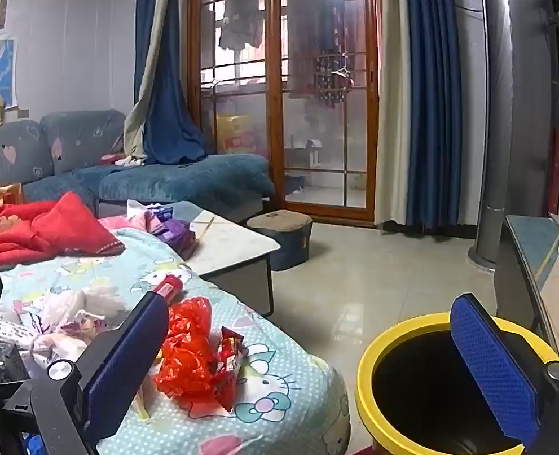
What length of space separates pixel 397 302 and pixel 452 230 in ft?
2.950

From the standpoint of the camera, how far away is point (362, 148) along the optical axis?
7.812 ft

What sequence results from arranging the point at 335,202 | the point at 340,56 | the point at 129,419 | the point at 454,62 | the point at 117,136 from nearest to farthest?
1. the point at 129,419
2. the point at 454,62
3. the point at 340,56
4. the point at 335,202
5. the point at 117,136

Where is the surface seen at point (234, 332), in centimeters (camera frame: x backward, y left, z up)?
(-36.9, 5.0, -11.6)

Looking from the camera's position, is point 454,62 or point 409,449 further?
point 454,62

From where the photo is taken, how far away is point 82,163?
2629 millimetres

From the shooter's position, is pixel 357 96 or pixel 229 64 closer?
pixel 357 96

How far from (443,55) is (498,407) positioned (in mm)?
2076

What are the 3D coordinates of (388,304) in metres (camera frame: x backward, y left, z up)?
(-1.432, -0.470, -0.341)

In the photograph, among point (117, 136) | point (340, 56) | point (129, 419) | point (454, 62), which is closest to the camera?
point (129, 419)

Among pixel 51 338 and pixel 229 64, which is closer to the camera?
pixel 51 338

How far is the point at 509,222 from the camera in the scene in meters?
1.033

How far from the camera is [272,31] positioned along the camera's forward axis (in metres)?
2.348

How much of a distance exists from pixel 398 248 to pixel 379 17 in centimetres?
151.0

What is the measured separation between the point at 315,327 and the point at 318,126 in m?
1.656

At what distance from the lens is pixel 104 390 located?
0.072 metres

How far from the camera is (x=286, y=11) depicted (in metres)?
2.321

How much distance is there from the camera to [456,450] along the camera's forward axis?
42.1 centimetres

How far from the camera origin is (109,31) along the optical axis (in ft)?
9.704

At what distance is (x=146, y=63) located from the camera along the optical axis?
7.992 feet

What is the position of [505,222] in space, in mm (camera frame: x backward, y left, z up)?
(-1068, -819, 4)

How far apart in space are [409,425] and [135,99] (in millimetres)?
2900

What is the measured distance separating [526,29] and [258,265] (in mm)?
1658
